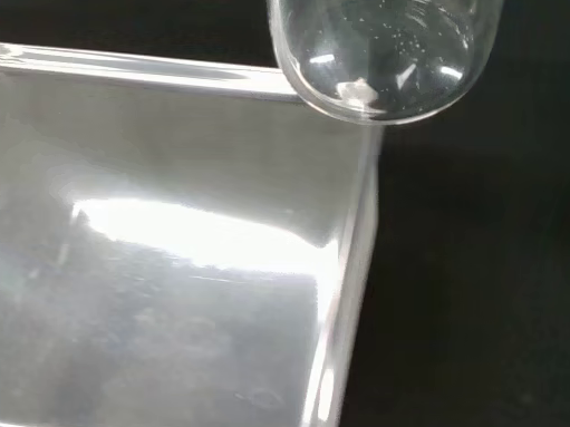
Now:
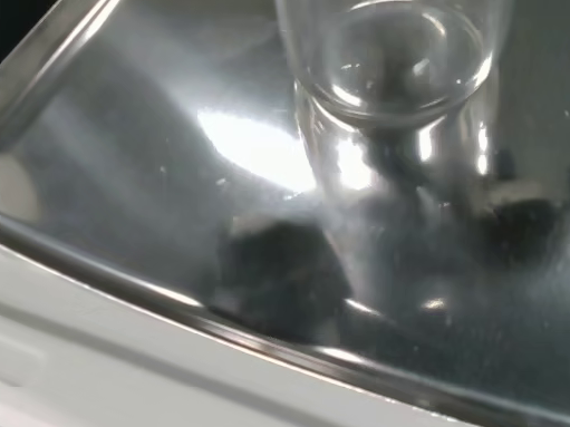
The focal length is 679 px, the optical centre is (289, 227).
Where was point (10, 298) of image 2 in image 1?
out of view
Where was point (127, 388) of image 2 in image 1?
out of view
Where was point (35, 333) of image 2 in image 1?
out of view
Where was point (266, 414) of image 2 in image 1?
out of view
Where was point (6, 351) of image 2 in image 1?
out of view
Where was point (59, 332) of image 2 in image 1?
out of view
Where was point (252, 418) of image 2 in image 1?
out of view
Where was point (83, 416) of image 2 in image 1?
out of view
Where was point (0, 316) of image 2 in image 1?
out of view
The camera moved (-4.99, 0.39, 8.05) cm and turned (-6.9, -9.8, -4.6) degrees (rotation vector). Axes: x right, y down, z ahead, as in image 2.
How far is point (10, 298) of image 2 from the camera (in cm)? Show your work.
In image 1: out of view, so can't triangulate
Estimated depth ≈ 15.5 cm
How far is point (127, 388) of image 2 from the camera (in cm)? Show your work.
In image 1: out of view, so can't triangulate
Estimated depth ≈ 13.9 cm
